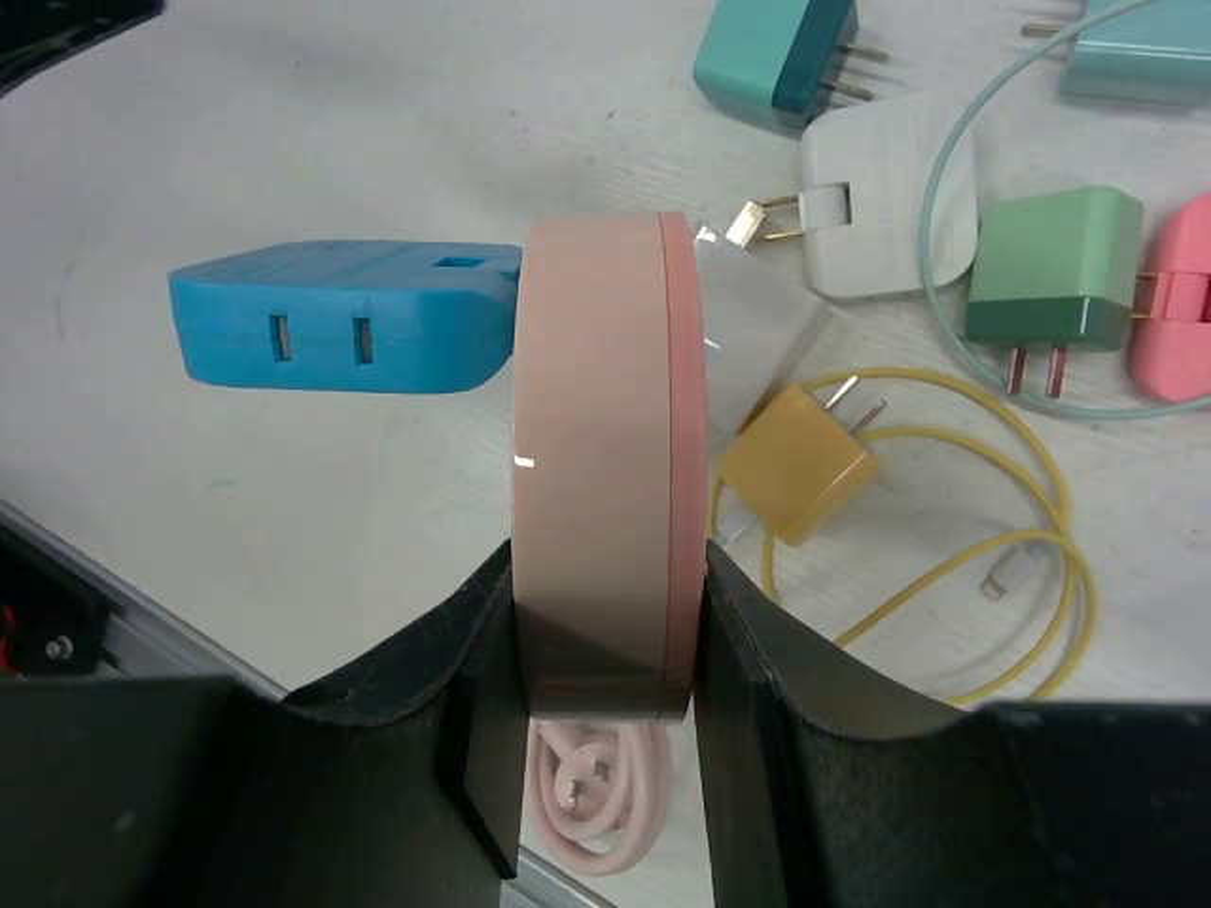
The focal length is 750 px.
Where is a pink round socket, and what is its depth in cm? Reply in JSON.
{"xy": [687, 360], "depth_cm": 10.6}
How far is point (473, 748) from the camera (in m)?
0.079
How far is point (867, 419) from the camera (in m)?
0.264
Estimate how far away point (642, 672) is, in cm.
11.5
